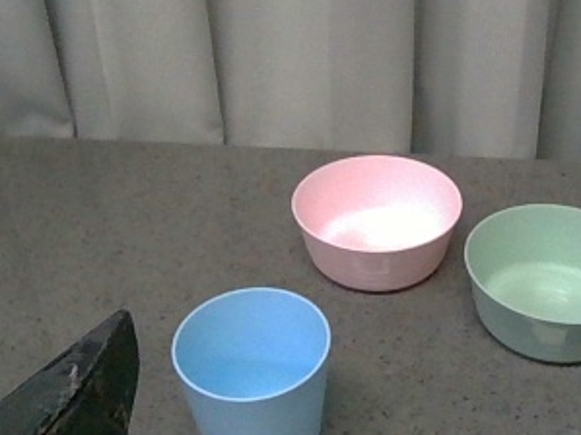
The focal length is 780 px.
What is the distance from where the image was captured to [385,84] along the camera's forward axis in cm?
65.1

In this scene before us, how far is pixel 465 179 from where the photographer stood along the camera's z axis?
649 millimetres

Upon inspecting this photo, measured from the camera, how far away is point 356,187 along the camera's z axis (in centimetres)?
60.0

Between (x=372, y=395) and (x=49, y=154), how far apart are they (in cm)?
40.4

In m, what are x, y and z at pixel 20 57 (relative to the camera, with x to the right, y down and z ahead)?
(-0.233, -0.140, 0.690)

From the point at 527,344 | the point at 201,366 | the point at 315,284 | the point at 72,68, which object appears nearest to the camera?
the point at 201,366

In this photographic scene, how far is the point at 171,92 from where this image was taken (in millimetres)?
691

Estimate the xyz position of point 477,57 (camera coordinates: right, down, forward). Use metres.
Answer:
(0.157, -0.135, 0.632)

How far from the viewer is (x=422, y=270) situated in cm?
52.4

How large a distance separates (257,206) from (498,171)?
0.211 metres

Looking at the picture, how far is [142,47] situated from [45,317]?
9.67 inches

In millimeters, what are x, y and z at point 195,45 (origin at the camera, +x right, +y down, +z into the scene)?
(-80, -147, 661)

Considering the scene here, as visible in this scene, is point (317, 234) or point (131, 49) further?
point (131, 49)

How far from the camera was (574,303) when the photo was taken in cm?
50.8

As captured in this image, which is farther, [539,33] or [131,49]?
[131,49]

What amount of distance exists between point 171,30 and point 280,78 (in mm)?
100

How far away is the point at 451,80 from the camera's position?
660mm

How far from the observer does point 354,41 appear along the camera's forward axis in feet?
2.054

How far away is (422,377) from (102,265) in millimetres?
251

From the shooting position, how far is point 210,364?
1.360 ft

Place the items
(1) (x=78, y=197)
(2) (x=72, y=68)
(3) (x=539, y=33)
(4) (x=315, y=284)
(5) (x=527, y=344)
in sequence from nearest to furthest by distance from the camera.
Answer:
(5) (x=527, y=344) → (4) (x=315, y=284) → (3) (x=539, y=33) → (1) (x=78, y=197) → (2) (x=72, y=68)

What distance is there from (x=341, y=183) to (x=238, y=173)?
0.379 feet

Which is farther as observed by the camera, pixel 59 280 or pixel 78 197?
pixel 78 197
